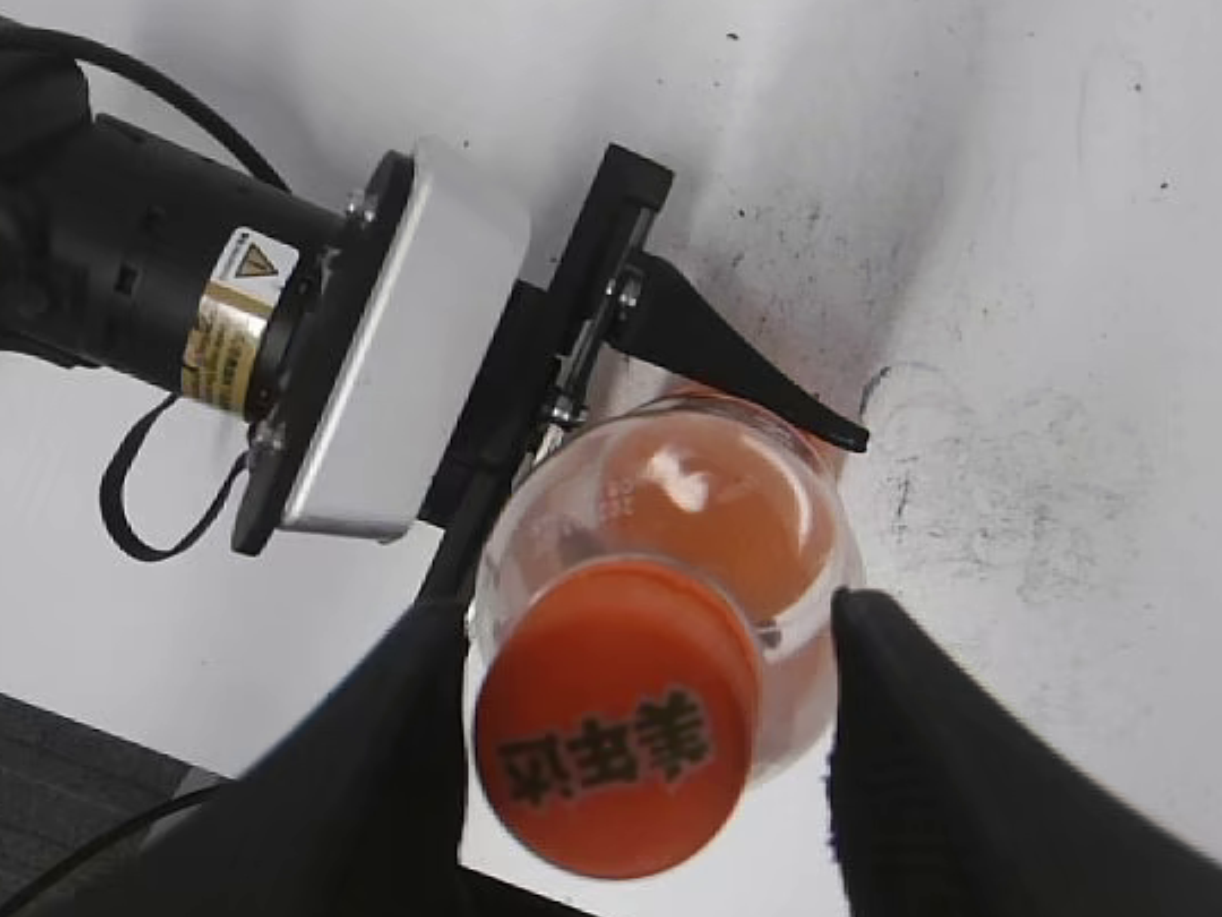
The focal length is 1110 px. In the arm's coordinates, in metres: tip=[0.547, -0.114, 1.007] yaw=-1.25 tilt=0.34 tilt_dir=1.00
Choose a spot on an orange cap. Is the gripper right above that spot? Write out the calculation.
Orange cap: at (614, 718)
Where the gripper would land: (648, 683)
Gap right in the picture ≈ -0.001 m
Gap up in the picture ≈ 0.001 m
Picture right, in the arm's axes = (cos(yaw), sin(yaw)) = (cos(-1.25), sin(-1.25)) = (0.315, -0.949)
Picture up, in the arm's axes = (-sin(yaw), cos(yaw)) = (0.949, 0.315)
Move = gap right * picture right + gap up * picture up = -0.001 * (0.315, -0.949) + 0.001 * (0.949, 0.315) = (0.001, 0.001) m
New position = tip + move = (0.547, -0.114) + (0.001, 0.001) = (0.548, -0.113) m
Length of the move = sqrt(0.001^2 + 0.001^2) = 0.001 m
Lined up (within 0.02 m)? 0.001 < 0.02, so yes
